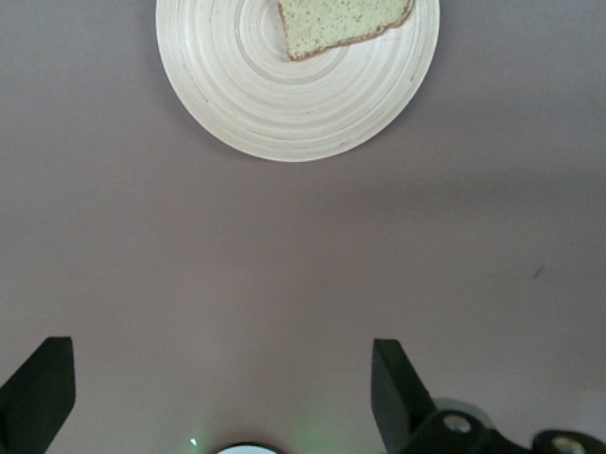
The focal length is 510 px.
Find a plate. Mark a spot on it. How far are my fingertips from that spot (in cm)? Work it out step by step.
Where the fingertips would meet: at (223, 369), depth ≈ 16.4 cm
Plate: at (281, 110), depth ≈ 58.6 cm
Ahead = object depth − fingertip depth = 58.6 − 16.4 = 42.2 cm
Right of the fingertips ≈ 4.1 cm
Down from the fingertips ≈ -14.0 cm
Total distance = √(ahead² + right² + down²) = √(42.2² + 4.1² + (-14.0)²) = 44.7 cm
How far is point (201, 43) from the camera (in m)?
0.572
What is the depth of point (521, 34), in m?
0.567
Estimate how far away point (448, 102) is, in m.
0.591
